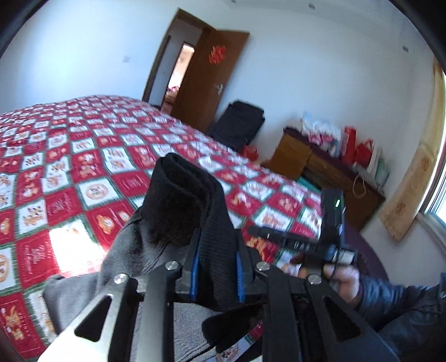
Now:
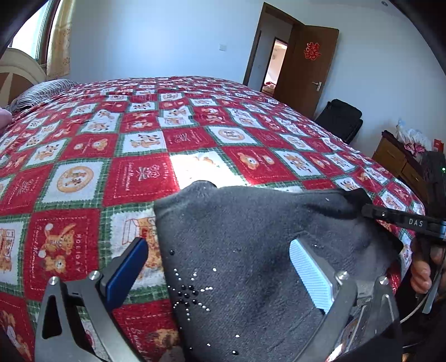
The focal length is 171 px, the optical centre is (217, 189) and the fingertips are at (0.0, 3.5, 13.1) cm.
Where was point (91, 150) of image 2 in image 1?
[1, 235]
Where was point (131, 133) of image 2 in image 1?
[22, 206]
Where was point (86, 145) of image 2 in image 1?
out of view
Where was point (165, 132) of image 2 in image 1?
[47, 199]
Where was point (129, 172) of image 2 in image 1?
[27, 256]
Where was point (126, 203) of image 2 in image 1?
[33, 284]
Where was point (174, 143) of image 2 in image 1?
[52, 215]
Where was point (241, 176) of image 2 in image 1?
[98, 244]
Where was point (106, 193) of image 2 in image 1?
[21, 278]
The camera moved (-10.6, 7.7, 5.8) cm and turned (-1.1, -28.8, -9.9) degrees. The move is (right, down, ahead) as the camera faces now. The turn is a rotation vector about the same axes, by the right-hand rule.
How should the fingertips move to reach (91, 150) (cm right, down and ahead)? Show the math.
Same point in image 1: (1, 235)
Lens distortion: too large to triangulate
Depth ≈ 20.5 cm
Right of the camera ≈ -19.3 cm
Down from the camera ≈ -6.0 cm
From the fingertips = (right, down, depth) − fingertips = (-19.3, -6.0, 20.5) − (0.0, 3.5, 13.1) = (-19.3, -9.5, 7.4) cm
Would closing now pinch that exact spot? no
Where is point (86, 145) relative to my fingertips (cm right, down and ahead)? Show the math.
Same point in image 1: out of view, so can't triangulate
Depth ≈ 21.3 cm
Right of the camera ≈ -21.6 cm
Down from the camera ≈ -7.4 cm
From the fingertips = (right, down, depth) − fingertips = (-21.6, -7.4, 21.3) − (0.0, 3.5, 13.1) = (-21.6, -10.9, 8.2) cm
Would closing now pinch that exact spot? no
